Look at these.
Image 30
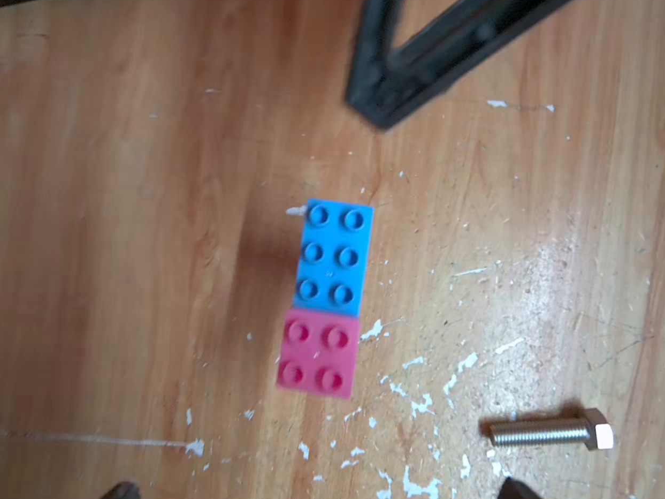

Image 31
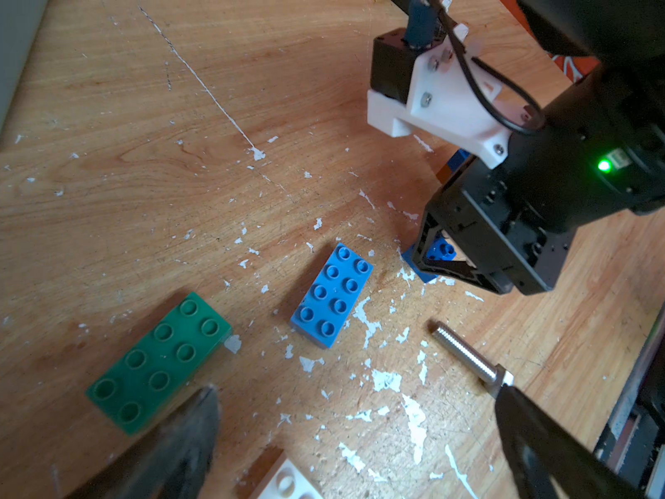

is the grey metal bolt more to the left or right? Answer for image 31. Right.
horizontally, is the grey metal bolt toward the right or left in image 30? Right.
